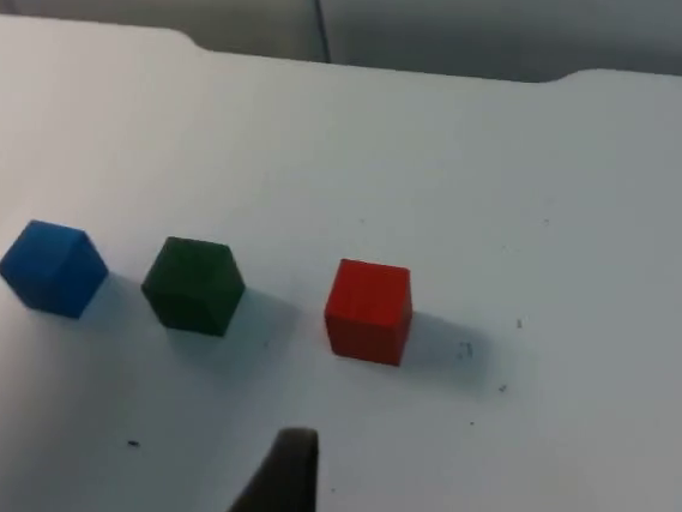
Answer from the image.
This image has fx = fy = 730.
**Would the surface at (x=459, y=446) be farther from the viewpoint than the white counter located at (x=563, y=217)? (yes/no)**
No

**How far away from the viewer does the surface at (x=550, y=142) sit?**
24.8 inches

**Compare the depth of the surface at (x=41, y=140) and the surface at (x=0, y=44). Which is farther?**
The surface at (x=0, y=44)

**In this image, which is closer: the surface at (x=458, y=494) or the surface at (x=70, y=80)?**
The surface at (x=458, y=494)

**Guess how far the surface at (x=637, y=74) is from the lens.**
26.5 inches

